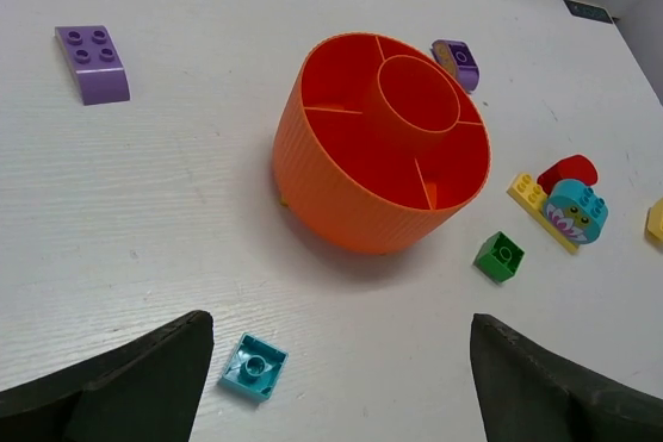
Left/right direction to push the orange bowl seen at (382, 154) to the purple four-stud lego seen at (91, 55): left.
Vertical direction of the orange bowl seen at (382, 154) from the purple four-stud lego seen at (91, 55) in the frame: down
